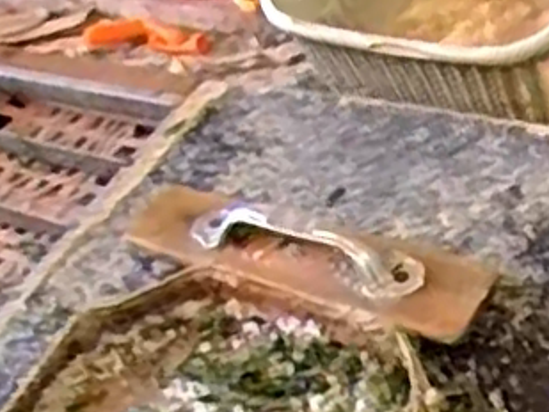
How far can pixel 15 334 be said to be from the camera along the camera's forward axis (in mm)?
633

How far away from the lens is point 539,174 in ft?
1.99

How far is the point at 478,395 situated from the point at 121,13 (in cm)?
66.6

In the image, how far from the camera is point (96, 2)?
1094 mm

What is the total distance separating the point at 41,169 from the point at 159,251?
212 mm

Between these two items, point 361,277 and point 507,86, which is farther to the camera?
point 507,86

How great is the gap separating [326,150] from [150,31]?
0.39 m

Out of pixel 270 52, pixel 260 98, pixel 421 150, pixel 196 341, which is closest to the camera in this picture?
pixel 196 341

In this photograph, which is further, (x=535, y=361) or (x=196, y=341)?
(x=196, y=341)

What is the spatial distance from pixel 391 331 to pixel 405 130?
6.94 inches

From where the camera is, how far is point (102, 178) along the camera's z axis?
2.484 ft

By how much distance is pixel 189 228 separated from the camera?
629 mm

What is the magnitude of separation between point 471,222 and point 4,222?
1.135 feet

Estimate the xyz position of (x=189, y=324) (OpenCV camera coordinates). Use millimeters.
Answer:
(-47, 66, 590)

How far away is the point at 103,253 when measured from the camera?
2.165 feet

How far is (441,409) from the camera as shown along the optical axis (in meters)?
0.50

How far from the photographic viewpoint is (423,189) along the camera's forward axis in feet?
2.05

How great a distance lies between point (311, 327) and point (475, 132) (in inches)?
6.74

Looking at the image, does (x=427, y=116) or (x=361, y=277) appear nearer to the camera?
(x=361, y=277)

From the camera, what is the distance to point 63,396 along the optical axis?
0.57 meters

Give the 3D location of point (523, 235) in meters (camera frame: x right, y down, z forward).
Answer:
(0.133, 0.016, 0.581)

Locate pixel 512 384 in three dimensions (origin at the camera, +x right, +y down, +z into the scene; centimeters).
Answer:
(11.3, 8.5, 51.2)

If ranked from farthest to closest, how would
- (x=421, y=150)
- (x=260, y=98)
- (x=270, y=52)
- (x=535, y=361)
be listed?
(x=270, y=52) > (x=260, y=98) > (x=421, y=150) > (x=535, y=361)
